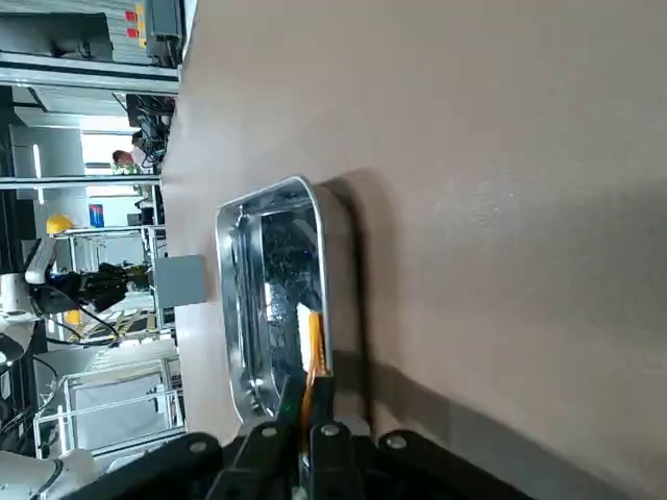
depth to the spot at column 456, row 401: 5.4 in
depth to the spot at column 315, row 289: 9.6 in
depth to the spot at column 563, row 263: 3.8 in
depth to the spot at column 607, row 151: 3.4 in
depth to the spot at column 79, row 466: 45.2 in
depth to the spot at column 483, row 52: 4.5 in
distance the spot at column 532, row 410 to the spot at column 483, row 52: 4.0 in
